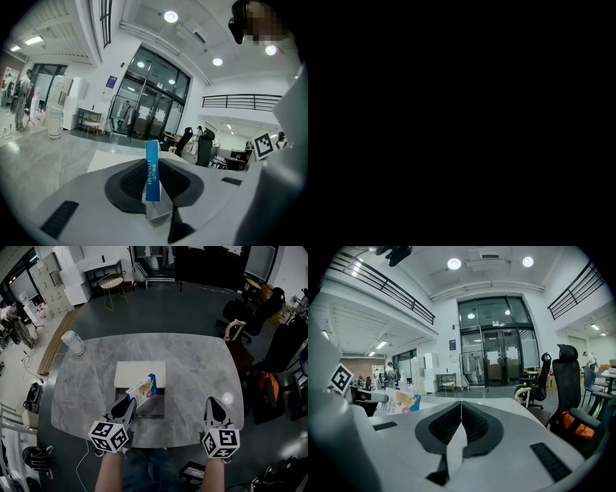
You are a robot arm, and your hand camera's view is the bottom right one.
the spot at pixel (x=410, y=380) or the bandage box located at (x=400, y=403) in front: the bandage box located at (x=400, y=403)
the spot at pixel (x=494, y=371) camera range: 2.80 m
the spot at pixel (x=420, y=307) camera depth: 2.21 m
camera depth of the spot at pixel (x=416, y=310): 2.01 m
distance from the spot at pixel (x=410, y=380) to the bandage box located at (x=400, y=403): 4.77 m
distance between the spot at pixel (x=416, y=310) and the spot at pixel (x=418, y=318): 0.62 m
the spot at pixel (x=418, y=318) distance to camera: 1.86 m
